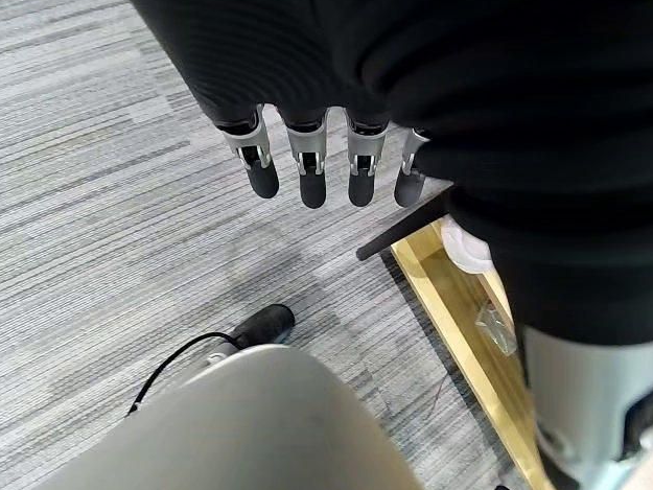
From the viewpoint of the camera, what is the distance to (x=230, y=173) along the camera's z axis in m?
0.65

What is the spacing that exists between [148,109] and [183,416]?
67.2 cm

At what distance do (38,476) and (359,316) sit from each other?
0.57 m

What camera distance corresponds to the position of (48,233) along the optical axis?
1.833 feet

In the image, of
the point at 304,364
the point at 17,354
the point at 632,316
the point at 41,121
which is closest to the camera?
the point at 632,316

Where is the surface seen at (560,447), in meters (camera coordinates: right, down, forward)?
(0.053, 0.046, 0.071)

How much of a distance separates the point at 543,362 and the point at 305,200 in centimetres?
15.1

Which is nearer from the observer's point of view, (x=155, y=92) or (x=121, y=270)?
(x=121, y=270)

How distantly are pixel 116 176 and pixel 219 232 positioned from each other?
0.20m

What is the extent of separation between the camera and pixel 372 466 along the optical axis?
4.37 inches

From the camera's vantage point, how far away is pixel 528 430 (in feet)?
1.85

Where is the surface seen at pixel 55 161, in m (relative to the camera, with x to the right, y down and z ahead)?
(-0.471, -0.145, 0.586)

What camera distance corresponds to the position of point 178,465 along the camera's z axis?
0.10 meters

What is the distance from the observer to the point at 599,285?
5.2 cm

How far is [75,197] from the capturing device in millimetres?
579

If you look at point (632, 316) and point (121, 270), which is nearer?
point (632, 316)

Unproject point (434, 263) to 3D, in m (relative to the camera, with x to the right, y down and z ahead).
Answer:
(0.188, 0.033, 0.567)

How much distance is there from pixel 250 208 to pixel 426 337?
0.44 meters

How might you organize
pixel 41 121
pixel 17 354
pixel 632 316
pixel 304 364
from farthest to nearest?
pixel 41 121 → pixel 17 354 → pixel 304 364 → pixel 632 316

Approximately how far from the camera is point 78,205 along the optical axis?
22.74 inches

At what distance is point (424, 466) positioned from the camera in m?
0.60

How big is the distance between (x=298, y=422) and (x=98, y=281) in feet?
1.89

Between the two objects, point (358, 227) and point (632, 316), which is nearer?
point (632, 316)
